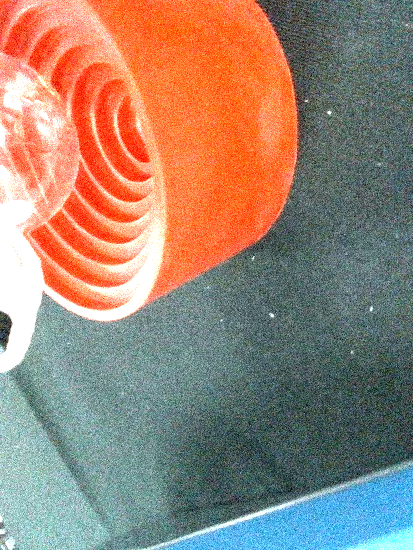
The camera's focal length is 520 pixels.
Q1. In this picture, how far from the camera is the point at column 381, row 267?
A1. I'd say 13.8 cm.

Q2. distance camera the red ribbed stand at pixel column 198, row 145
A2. The red ribbed stand at pixel column 198, row 145 sits about 11.4 cm away.

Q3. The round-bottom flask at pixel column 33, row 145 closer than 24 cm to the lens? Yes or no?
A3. yes

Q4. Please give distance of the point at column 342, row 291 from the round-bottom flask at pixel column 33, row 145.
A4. It comes to 9.0 cm.

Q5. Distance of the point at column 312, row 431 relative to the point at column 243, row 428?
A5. About 3.5 cm.

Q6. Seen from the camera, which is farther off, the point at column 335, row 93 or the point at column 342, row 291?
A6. The point at column 342, row 291 is more distant.

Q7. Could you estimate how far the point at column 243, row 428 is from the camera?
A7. It's 20.6 cm away.

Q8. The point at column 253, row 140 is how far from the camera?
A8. That's 12.8 cm.

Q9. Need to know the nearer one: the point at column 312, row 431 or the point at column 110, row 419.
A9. The point at column 312, row 431, it seems.

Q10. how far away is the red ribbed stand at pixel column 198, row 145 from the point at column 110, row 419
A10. 21.1 cm or so.

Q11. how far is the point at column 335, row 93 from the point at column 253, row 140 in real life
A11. 2.3 cm or so.

